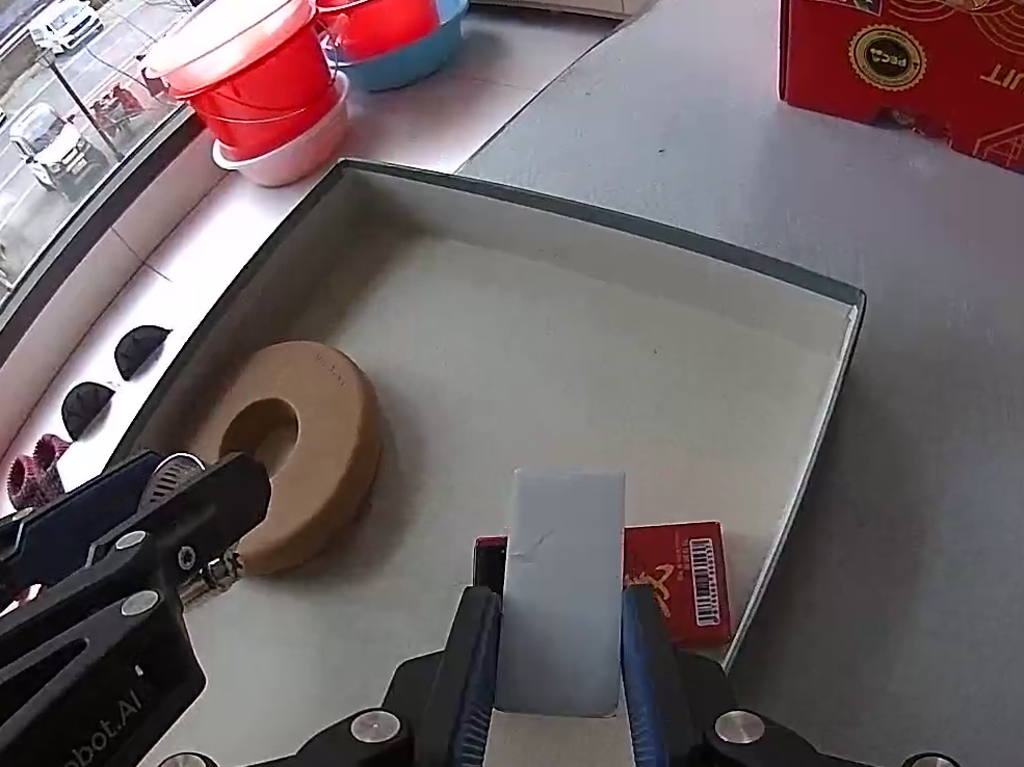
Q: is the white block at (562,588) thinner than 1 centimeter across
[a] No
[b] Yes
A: [a]
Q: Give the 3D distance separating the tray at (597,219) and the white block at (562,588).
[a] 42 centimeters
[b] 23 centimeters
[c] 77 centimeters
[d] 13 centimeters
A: [d]
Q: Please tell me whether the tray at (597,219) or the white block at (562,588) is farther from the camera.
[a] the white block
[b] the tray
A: [b]
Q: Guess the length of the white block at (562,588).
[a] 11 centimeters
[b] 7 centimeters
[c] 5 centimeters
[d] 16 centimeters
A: [c]
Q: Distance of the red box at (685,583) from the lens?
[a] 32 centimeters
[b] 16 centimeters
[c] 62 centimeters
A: [b]
